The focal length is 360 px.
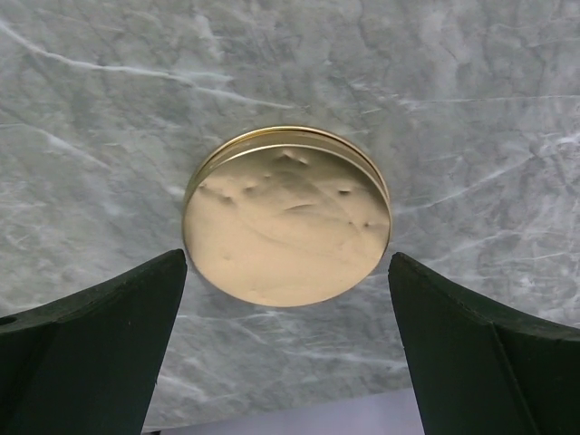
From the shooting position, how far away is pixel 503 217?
0.506 ft

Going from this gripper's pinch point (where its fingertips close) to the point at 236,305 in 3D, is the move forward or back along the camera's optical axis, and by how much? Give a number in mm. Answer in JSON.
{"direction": "forward", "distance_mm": 32}

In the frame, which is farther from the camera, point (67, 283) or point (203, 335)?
point (203, 335)

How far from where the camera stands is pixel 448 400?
9.0cm

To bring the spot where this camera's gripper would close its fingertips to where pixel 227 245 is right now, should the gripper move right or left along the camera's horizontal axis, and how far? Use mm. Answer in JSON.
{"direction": "left", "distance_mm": 22}

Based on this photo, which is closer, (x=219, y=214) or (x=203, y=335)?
(x=219, y=214)

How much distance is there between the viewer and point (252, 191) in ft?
0.412

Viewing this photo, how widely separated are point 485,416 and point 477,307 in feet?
0.078

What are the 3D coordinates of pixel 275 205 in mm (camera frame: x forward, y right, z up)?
(129, -8, 4)

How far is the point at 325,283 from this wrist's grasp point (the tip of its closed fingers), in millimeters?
22

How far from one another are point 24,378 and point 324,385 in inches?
7.91

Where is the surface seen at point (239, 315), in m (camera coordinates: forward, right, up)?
(0.187, -0.030, -0.052)

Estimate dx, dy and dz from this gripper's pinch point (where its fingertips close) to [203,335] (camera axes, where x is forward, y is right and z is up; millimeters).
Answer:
(47, -46, -48)

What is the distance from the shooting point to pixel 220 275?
150 mm

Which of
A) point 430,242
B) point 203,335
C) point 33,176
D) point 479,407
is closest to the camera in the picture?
point 479,407

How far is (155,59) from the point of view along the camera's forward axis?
0.362 feet

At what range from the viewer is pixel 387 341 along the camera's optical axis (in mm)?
206

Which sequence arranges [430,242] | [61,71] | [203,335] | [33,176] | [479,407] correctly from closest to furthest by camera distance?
[479,407]
[61,71]
[33,176]
[430,242]
[203,335]

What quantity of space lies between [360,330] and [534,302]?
3.73 inches

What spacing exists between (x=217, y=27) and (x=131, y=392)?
0.365ft

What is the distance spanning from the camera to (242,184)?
12.4 centimetres

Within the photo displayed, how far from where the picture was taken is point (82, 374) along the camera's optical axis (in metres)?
0.081

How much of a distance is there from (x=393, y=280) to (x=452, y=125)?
2.46 inches

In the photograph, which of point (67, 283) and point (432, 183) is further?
point (67, 283)

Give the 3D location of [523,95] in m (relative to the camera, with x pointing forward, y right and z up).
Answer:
(0.122, 0.078, 0.042)

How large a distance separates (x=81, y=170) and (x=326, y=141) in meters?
0.092

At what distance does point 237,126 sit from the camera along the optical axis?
0.408 feet
